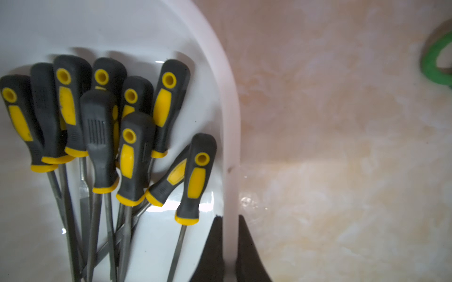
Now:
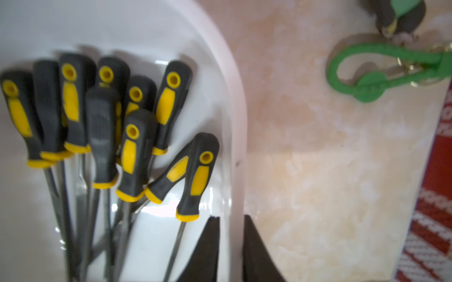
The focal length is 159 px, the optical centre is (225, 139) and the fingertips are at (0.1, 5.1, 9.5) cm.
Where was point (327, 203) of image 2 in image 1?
[401, 205]
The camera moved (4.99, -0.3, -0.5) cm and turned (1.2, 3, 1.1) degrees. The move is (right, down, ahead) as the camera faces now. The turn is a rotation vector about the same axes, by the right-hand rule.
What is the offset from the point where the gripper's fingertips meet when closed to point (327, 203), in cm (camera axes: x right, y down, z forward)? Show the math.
Same point in image 1: (401, 205)
Lens distortion: small
Corrected for the turn = (401, 205) rotated by (-1.2, -3, -1.1) degrees = (386, 202)
Shift in x = 386 - 327 = 59 px
Pixels from centre = 386 - 225 = 161 px
Depth = (focal length * move right - pixels from centre * move ahead) / shift = (159 * 4.99 - 161 * (-0.5)) / 59 = (793.41 - (-80.5)) / 59 = 873.91 / 59 = 14.8 cm
Right of the camera: about 9.5 cm
Down from the camera: about 5.6 cm
From the fingertips = (right, down, depth) - fingertips = (9.5, 5.6, 14.8) - (0.1, 5.1, 9.5) = (9.4, 0.5, 5.3) cm
Between the fingers? no
